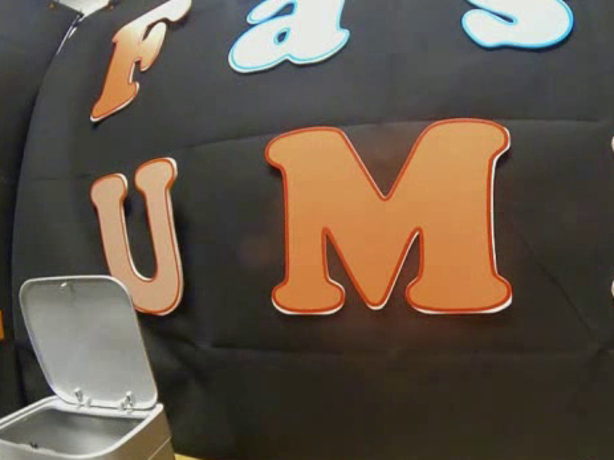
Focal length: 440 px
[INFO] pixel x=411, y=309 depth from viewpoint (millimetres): 565
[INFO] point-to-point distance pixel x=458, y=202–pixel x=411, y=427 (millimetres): 397
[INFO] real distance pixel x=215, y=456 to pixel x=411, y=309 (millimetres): 553
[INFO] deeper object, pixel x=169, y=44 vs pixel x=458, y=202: pixel x=169, y=44
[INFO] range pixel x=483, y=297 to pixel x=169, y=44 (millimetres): 832
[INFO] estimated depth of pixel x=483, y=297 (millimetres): 523
